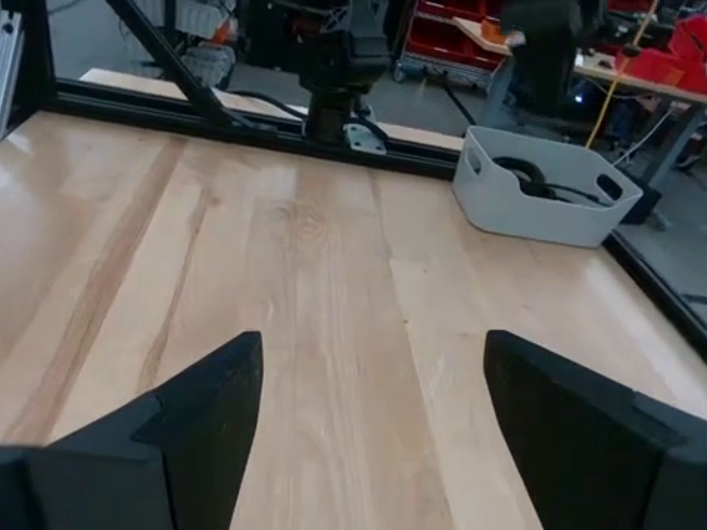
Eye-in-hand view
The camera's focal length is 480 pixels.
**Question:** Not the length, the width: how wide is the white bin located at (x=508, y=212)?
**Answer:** 19.8 centimeters

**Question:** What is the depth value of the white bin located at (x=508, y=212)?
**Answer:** 53.8 centimeters

